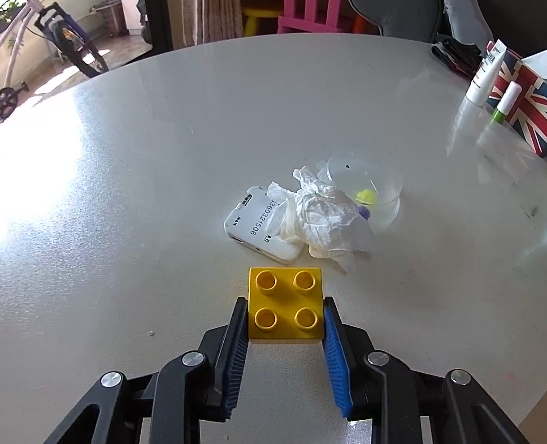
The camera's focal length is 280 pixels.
How long would a straight line from point (x=56, y=313) to point (x=310, y=135) be? In cm, please. Number only. 23.4
is point (x=395, y=271) behind point (x=94, y=118) depth-wise
Yes or no? No
quick check: point (x=56, y=313) or point (x=456, y=162) closer to cam? point (x=56, y=313)
How far off is point (x=248, y=364) from whoever took this picture? In cm, please. Number only. 12.5
distance camera point (x=310, y=135)
In cm, please. Number only. 22.0
Point (x=271, y=119) — depth? In cm, please. Number only. 23.1
